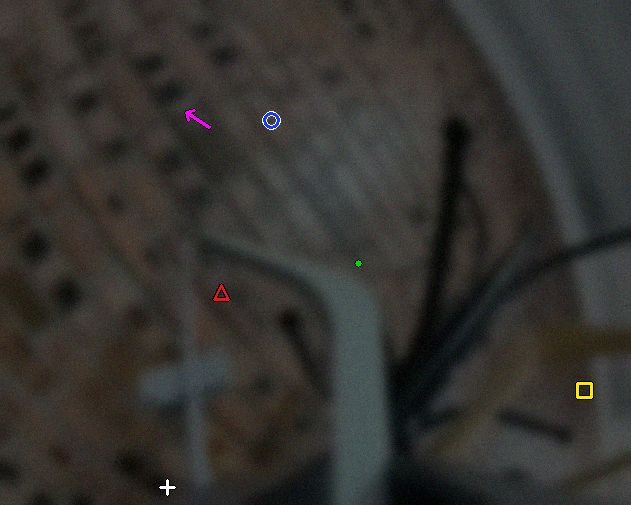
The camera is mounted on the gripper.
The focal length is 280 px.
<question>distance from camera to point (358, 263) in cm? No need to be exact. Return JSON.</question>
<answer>{"answer_cm": 55}</answer>
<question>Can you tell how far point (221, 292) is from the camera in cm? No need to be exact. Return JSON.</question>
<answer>{"answer_cm": 45}</answer>
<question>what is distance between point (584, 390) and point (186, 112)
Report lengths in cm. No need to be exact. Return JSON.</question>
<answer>{"answer_cm": 188}</answer>
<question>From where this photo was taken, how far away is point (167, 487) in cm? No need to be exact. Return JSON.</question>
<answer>{"answer_cm": 36}</answer>
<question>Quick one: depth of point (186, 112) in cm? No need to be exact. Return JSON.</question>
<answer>{"answer_cm": 47}</answer>
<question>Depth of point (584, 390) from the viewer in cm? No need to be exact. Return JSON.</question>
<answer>{"answer_cm": 96}</answer>
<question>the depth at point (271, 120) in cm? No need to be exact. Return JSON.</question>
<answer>{"answer_cm": 52}</answer>
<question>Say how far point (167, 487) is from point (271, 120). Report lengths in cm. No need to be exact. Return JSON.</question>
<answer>{"answer_cm": 66}</answer>
